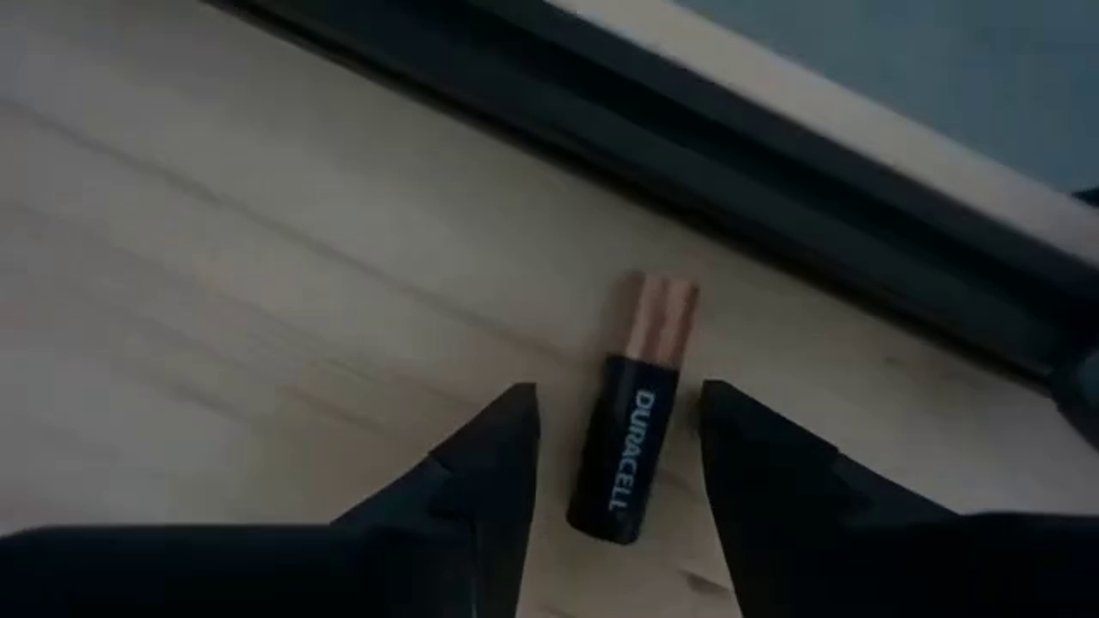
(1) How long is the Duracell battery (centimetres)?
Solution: 5.0 centimeters
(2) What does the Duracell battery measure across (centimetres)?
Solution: 1.4 centimeters
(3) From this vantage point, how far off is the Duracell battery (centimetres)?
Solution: 10.3 centimeters
